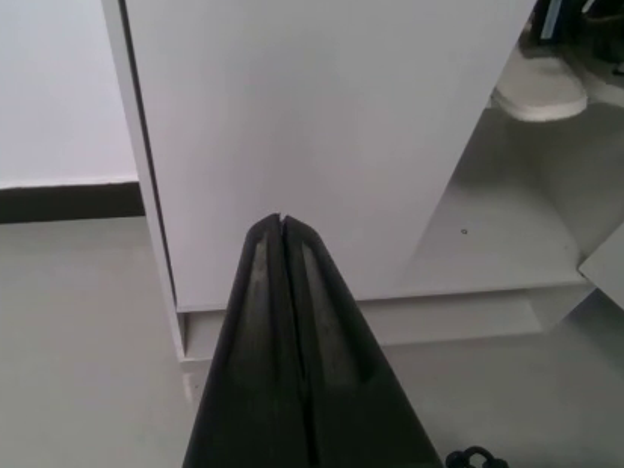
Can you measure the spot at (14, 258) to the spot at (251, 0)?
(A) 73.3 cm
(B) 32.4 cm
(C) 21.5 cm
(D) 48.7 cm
D
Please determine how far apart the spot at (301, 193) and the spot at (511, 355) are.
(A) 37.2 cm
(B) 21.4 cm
A
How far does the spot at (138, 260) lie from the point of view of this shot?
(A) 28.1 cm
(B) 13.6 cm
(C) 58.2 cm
C
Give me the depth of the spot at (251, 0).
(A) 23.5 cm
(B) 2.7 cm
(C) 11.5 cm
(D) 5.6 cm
A
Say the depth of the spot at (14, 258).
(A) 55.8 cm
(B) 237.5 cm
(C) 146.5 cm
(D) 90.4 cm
A
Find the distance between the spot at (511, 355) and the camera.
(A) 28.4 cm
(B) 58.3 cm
B
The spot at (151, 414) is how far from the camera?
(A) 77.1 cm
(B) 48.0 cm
B
